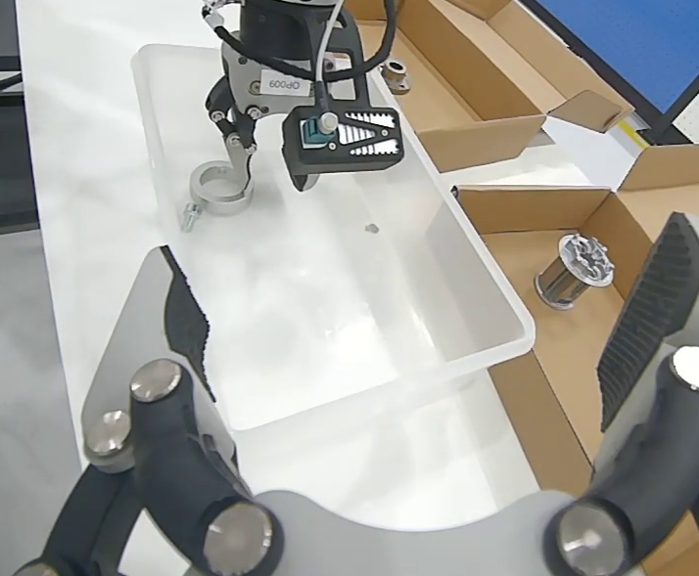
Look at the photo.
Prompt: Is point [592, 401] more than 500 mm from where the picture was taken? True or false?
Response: False.

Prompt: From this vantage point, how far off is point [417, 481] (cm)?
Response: About 32.6 cm.

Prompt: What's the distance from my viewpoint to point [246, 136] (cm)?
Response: About 35.9 cm.

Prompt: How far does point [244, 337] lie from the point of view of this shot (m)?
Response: About 0.348 m.

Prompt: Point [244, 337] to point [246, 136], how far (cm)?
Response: About 14.3 cm.

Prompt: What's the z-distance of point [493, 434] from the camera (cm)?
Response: About 35.3 cm.

